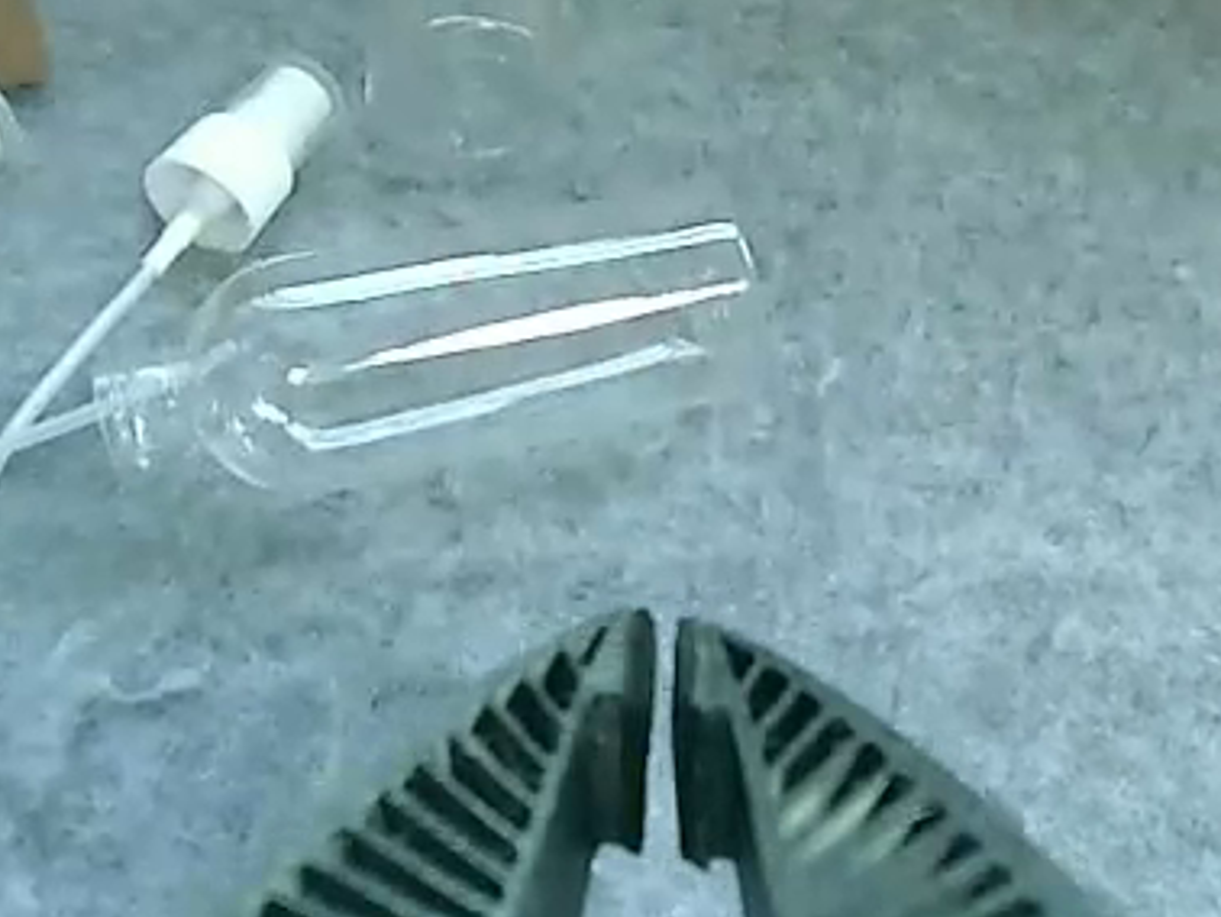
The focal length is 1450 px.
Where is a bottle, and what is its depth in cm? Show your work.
Location: (327, 376)
Opposite edges: (99, 393), (737, 339)
Span in pixels = √((737 - 99)² + (393 - 339)²) = 640 px
Actual span ≈ 11.8 cm
Distance = focal length · actual span / span in pixels = 1450 · 11.8 / 640 = 26.7 cm
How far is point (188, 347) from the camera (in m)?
0.27
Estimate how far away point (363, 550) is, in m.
0.25
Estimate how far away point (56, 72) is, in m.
0.31
